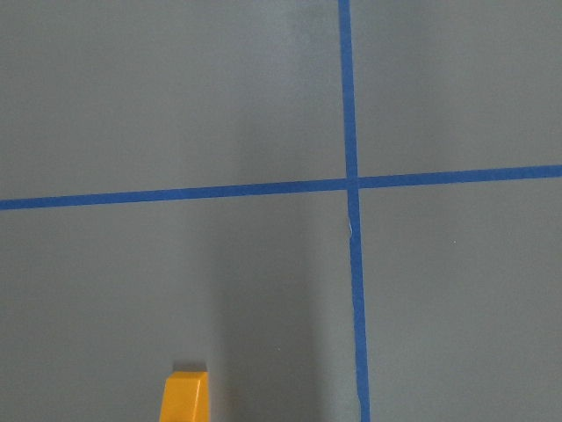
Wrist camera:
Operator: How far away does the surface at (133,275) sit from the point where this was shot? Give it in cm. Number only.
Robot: 37.9
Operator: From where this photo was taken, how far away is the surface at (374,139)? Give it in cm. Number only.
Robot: 35.3
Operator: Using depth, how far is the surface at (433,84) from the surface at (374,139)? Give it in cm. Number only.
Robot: 6.7
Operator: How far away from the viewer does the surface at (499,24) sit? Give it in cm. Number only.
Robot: 34.2
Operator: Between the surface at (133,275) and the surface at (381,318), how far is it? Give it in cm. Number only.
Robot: 22.7
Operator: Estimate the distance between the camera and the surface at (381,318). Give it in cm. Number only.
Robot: 34.5
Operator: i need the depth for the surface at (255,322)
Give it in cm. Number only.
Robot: 36.0
